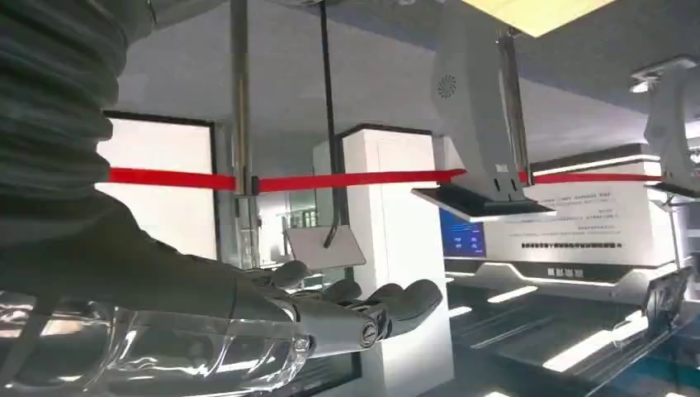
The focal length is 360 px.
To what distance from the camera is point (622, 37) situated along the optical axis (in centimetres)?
225.0

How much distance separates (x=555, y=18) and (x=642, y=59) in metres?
2.899

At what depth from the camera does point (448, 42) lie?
1428mm

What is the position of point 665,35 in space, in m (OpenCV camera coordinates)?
(2.041, -1.069, 2.294)

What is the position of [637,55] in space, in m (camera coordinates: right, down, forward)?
(2.054, -1.044, 2.528)

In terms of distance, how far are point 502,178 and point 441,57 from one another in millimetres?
546

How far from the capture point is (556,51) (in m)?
2.341

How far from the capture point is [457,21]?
140.7 centimetres

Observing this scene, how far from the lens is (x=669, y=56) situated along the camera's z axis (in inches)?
102.47

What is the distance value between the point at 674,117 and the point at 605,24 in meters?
1.279

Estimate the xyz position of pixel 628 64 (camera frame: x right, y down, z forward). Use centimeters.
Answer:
(209.0, -102.9, 265.6)

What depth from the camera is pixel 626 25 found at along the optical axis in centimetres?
210.0

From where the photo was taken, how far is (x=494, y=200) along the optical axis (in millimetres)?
1349

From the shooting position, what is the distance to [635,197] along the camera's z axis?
5156 mm

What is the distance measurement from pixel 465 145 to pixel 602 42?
168.8cm

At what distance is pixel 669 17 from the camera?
2.067m
